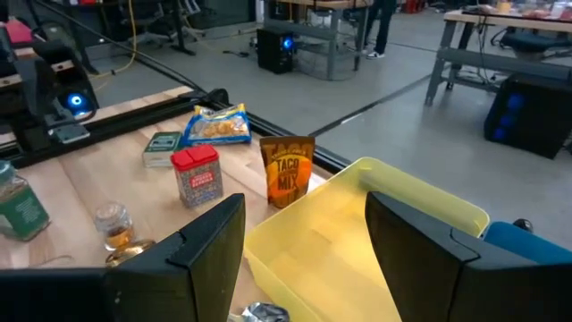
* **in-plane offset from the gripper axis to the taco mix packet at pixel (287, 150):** 0.7 cm left, 7.8 cm down
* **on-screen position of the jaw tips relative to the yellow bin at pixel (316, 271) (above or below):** above
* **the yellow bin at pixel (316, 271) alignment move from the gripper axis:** 3.0 cm right, 20.6 cm down
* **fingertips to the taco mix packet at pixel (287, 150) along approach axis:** 29.3 cm
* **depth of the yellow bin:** 36.6 cm
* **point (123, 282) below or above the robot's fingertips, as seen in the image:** below
